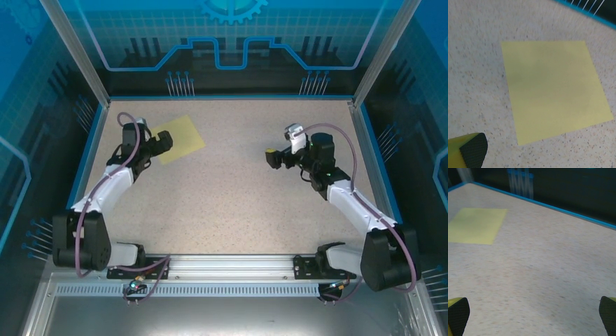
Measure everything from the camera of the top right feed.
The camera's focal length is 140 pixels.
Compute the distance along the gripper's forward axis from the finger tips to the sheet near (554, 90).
Around 178 mm.
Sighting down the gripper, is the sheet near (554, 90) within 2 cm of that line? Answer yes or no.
No.
